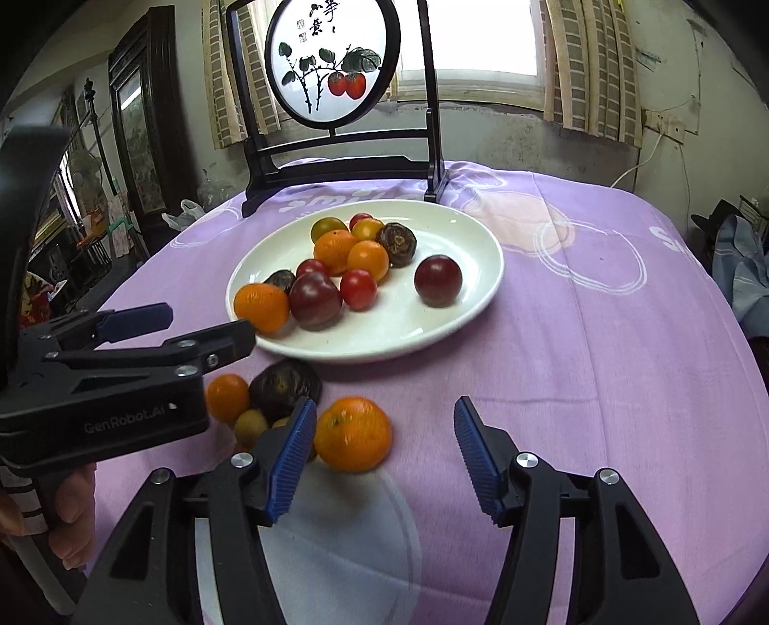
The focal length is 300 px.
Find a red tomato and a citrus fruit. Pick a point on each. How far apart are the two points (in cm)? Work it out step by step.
Red tomato: at (359, 287), depth ≈ 22.8 cm
Citrus fruit: at (353, 432), depth ≈ 14.3 cm
Gap in the image plane ≈ 8.4 cm
Depth gap = 22.8 - 14.3 = 8.5 cm
Straight-line distance = sqrt(gap in the image plane^2 + depth gap^2) = sqrt(8.4^2 + 8.5^2) = 12.0 cm
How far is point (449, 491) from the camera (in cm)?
14.2
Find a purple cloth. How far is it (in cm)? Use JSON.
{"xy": [607, 352], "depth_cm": 18.6}
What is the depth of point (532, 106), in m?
0.674
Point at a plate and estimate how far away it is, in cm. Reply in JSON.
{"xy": [399, 326], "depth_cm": 22.5}
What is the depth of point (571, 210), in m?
0.341
